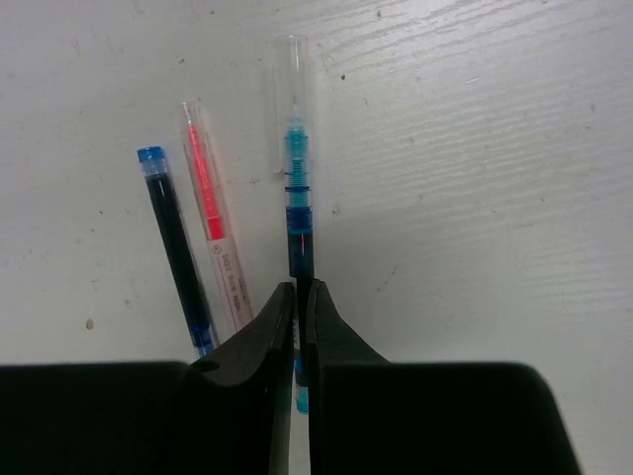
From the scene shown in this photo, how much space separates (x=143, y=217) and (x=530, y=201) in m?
0.154

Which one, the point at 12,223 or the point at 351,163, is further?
the point at 12,223

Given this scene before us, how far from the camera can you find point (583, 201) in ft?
0.460

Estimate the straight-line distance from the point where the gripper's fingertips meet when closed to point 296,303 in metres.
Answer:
0.009

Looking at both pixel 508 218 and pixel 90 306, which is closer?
pixel 508 218

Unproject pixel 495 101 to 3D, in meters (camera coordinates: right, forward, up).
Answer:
(0.062, 0.137, 0.049)

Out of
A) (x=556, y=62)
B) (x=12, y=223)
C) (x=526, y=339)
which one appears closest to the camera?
(x=556, y=62)

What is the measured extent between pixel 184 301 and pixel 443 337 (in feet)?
0.358

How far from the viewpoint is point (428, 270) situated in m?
0.154

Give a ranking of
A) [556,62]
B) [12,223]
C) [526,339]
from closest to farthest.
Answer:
1. [556,62]
2. [526,339]
3. [12,223]

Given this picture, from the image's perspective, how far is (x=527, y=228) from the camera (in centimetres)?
14.5

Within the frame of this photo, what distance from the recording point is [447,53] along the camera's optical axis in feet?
0.445

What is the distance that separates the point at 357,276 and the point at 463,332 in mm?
48

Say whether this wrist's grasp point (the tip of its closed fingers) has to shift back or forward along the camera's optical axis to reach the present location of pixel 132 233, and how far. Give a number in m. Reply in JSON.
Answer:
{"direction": "forward", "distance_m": 0.019}

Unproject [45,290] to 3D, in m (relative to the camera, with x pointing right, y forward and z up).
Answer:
(-0.128, 0.181, -0.023)

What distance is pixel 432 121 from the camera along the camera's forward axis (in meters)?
0.141

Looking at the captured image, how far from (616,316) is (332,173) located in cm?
12.1

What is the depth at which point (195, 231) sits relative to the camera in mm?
163

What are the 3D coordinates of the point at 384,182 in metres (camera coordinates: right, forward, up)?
(0.025, 0.148, 0.022)

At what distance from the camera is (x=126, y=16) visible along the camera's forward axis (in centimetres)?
14.8

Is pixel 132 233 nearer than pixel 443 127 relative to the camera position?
No

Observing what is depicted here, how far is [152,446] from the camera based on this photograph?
0.100ft

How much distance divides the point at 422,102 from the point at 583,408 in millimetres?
139

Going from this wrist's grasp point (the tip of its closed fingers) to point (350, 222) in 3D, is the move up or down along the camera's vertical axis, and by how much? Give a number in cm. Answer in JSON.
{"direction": "up", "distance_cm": 2.6}

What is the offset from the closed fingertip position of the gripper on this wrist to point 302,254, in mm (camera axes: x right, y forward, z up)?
(-1, 6, 13)

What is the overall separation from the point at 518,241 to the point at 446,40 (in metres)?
0.078

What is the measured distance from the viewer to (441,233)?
15.0cm
